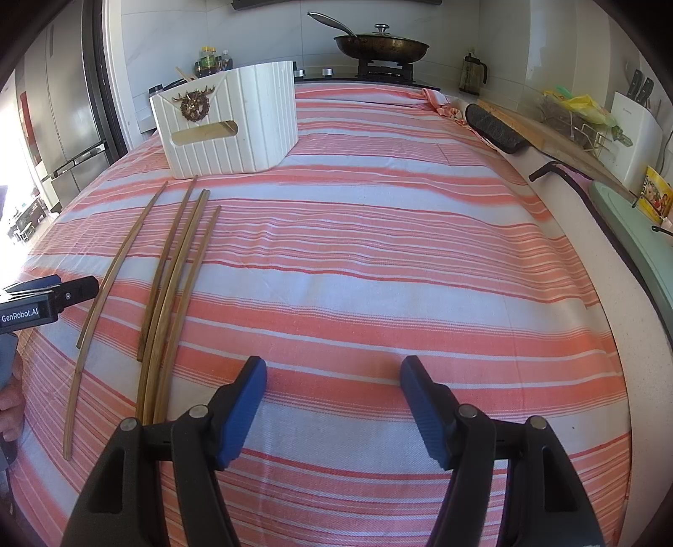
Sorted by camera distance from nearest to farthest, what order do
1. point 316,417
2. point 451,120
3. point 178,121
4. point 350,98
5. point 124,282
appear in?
point 316,417, point 124,282, point 178,121, point 451,120, point 350,98

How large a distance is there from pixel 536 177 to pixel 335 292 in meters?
0.261

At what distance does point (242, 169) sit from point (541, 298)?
31.1 centimetres

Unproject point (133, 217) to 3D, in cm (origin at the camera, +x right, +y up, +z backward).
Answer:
(-22.8, 8.4, -22.4)

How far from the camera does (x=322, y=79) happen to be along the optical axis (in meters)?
0.559

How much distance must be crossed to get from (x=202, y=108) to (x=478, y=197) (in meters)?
0.298

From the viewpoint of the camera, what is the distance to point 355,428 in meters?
0.102

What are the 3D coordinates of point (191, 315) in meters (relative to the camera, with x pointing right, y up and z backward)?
(-0.086, -0.015, -0.142)

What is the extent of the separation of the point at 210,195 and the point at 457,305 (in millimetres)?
243

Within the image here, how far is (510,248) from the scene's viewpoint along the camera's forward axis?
0.560 feet

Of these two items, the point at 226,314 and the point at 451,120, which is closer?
the point at 226,314

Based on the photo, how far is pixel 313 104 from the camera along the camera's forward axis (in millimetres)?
486

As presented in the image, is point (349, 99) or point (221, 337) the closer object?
point (221, 337)

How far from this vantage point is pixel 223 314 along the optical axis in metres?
0.143

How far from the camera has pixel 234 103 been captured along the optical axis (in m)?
0.193

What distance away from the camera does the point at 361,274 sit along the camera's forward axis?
0.159m

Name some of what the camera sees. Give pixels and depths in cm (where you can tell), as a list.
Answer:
- fridge (63, 126)
- holder (227, 126): 21.5 cm
- wooden board (564, 147)
- frying pan (380, 43)
- green board (634, 227)

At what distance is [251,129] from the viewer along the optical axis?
218 mm
